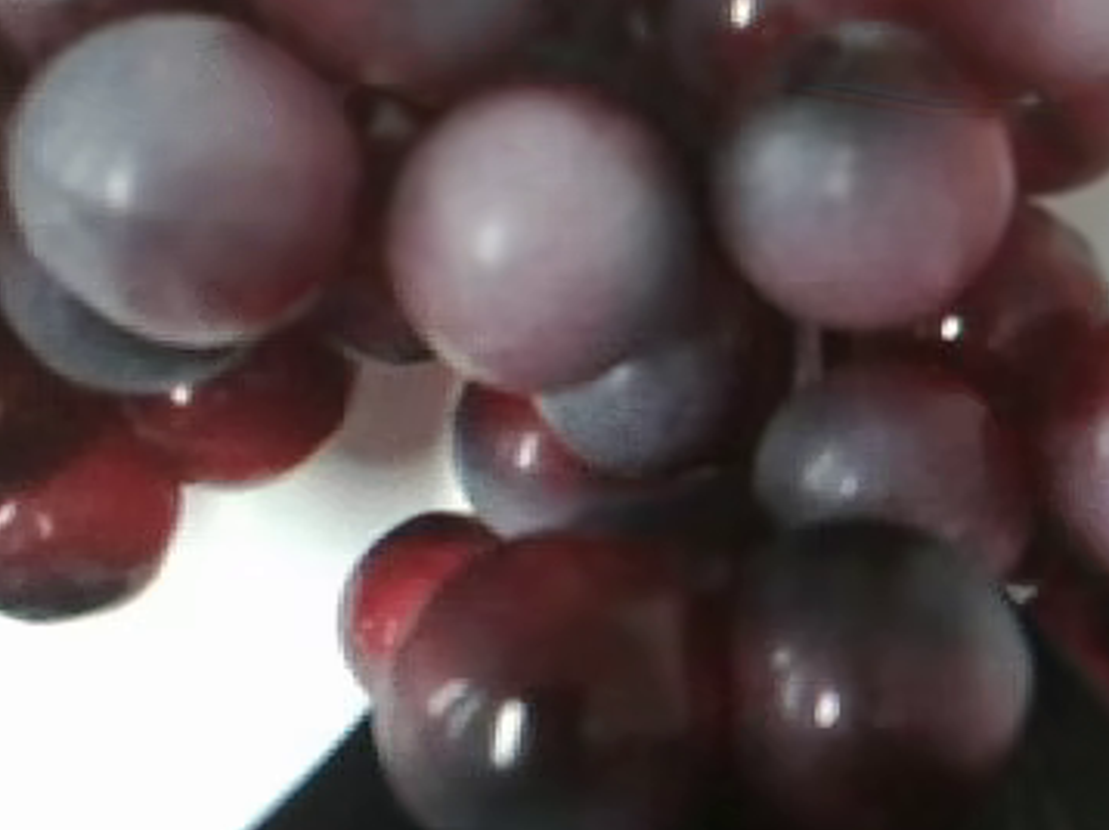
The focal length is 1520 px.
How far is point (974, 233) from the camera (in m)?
0.085
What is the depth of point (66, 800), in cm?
17.6
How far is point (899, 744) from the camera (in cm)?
7.9
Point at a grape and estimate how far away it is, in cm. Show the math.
Location: (178, 168)
Edges: (100, 314), (265, 40)
Span in the image = √((265 - 100)² + (314 - 40)²) = 320 px
Physical span ≈ 1.8 cm
Depth = focal length · physical span / span in the image = 1520 · 1.8 / 320 = 8.6 cm
